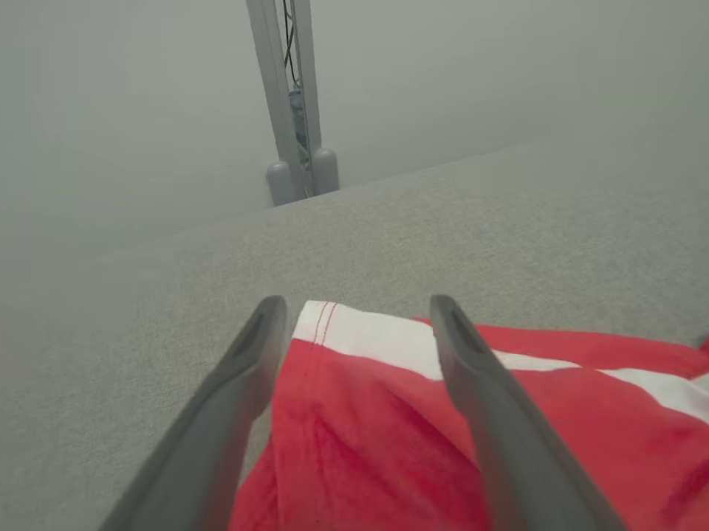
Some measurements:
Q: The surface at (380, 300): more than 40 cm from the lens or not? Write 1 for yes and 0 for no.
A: 0
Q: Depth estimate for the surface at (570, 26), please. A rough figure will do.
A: 55 cm
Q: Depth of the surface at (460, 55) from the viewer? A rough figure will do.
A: 54 cm
